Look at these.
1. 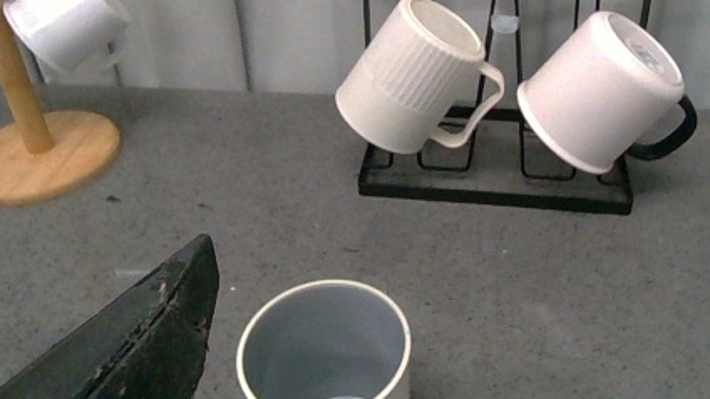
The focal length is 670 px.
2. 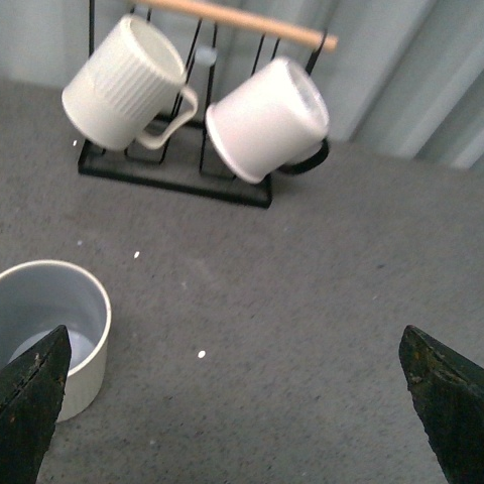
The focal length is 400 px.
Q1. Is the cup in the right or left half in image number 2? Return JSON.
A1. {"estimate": "left"}

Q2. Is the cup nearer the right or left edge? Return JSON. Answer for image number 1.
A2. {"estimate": "right"}

